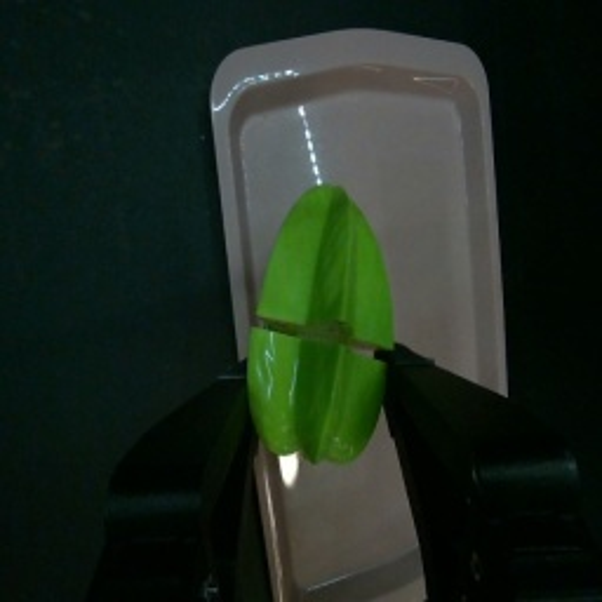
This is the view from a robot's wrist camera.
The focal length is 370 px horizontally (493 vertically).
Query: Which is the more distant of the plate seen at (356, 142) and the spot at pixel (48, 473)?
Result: It would be the plate seen at (356, 142).
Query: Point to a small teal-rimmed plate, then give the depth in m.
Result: This image doesn't seem to have a small teal-rimmed plate in it.
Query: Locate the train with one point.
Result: I can't see the train here.
